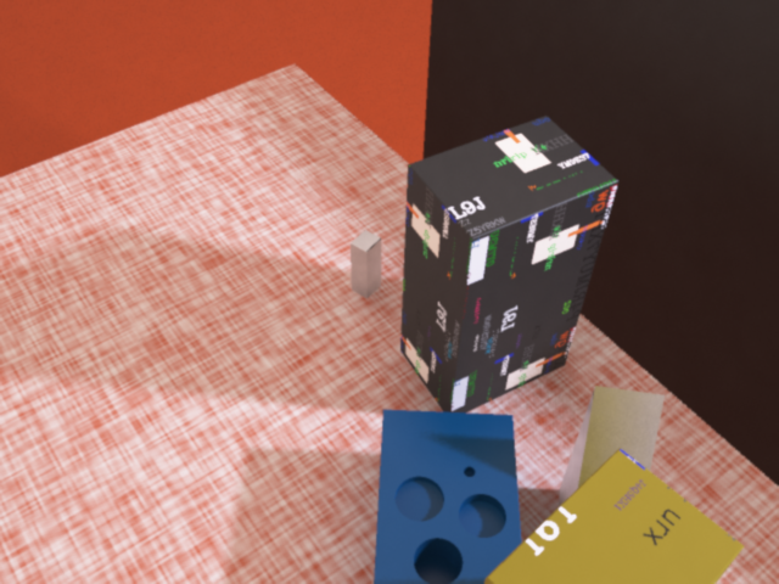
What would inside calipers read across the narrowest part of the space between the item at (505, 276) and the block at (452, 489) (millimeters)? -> about 40 mm
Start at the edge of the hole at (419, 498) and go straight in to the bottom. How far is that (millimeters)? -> about 7 mm
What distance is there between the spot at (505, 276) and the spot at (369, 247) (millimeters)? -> about 200 mm
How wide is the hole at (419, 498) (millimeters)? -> about 36 mm
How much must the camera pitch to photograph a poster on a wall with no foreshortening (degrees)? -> about 49 degrees
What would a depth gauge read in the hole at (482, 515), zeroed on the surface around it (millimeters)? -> about 12 mm
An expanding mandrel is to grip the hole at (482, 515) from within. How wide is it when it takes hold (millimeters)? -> about 35 mm
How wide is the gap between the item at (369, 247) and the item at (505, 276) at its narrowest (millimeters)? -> about 73 mm
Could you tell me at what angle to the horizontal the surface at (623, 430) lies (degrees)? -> about 55 degrees
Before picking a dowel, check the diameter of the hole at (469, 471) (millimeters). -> about 9 mm
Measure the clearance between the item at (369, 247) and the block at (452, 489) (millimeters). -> about 182 mm
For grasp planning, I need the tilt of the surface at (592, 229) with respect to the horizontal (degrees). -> about 90 degrees
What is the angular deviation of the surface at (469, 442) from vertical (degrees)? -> about 90 degrees
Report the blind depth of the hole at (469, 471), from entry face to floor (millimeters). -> about 7 mm
